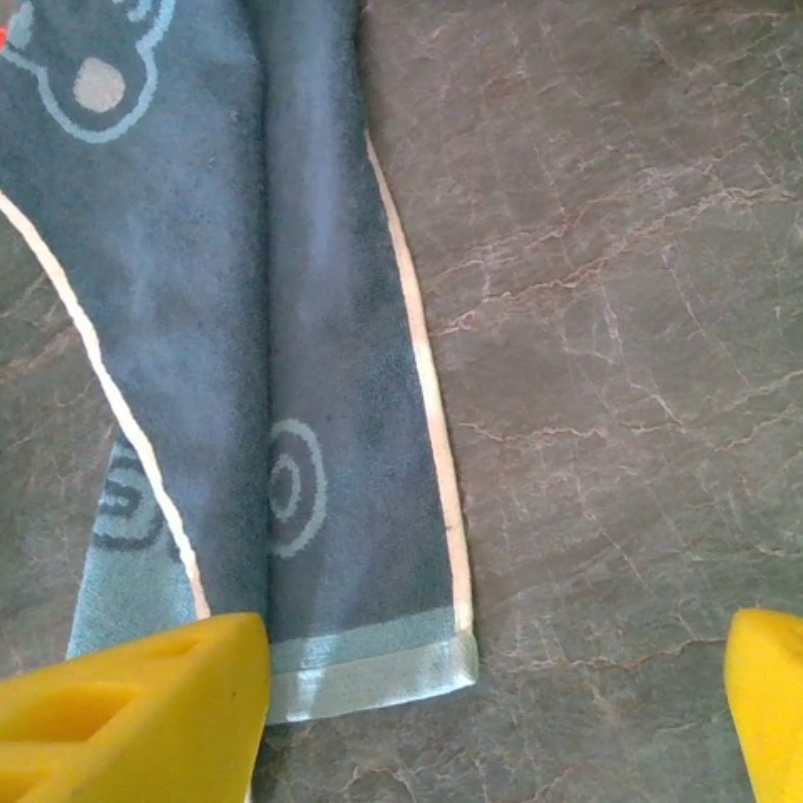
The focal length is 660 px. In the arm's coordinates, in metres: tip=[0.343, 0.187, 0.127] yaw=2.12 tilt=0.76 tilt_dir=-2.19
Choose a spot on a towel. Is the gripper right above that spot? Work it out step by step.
Towel: pixel (173, 149)
Going straight down, the gripper lands at: (624, 595)
Gap right in the image ≈ -0.179 m
Gap up in the image ≈ 0.180 m
Image right, in the arm's axes = (cos(yaw), sin(yaw)) = (cos(2.12), sin(2.12)) = (-0.522, 0.853)
Image up, in the arm's axes = (-sin(yaw), cos(yaw)) = (-0.853, -0.522)
Move = gap right × image right + gap up × image up = -0.179 × (-0.522, 0.853) + 0.180 × (-0.853, -0.522) = (-0.060, -0.247) m
Target = tip + move = (0.343, 0.187) + (-0.060, -0.247) = (0.283, -0.060) m
Length of the move = √((-0.060)² + (-0.247)²) = 0.254 m
Lined up (within 0.02 m)? 0.254 ≥ 0.02, so no
